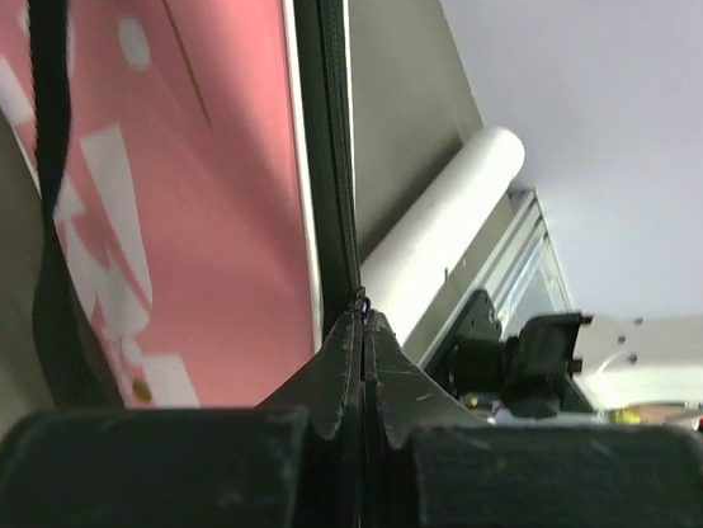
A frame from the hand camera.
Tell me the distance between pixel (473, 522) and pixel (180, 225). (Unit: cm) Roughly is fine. 15 cm
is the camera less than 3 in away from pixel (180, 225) nope
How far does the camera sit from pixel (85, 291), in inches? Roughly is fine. 9 in
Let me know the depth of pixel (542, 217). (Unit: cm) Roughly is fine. 73 cm
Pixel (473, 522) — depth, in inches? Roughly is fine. 1 in
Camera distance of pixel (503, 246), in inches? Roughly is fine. 25 in
